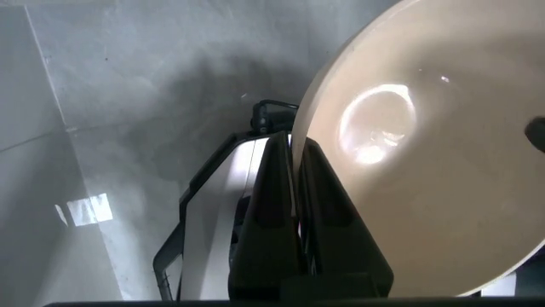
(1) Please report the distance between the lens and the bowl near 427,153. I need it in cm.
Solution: 17.2 centimeters
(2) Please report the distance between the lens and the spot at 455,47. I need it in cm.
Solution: 14.0 centimeters
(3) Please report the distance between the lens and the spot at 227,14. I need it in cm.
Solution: 57.4 centimeters
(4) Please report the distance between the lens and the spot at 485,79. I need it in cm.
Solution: 14.8 centimeters
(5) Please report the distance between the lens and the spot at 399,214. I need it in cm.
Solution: 16.9 centimeters
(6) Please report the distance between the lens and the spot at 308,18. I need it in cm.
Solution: 61.4 centimeters
